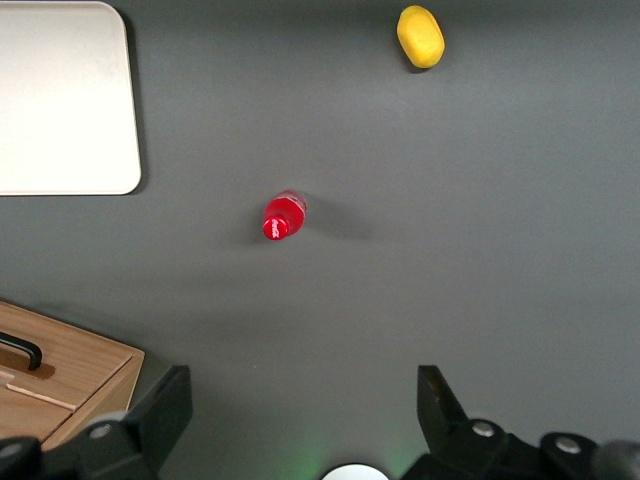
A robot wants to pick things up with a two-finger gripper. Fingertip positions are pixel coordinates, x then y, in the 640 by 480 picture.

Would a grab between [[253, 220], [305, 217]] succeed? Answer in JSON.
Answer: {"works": true}

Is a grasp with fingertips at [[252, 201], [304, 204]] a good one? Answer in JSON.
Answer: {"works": false, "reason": "slips"}

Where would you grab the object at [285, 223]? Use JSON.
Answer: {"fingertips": [[253, 222], [305, 220]]}

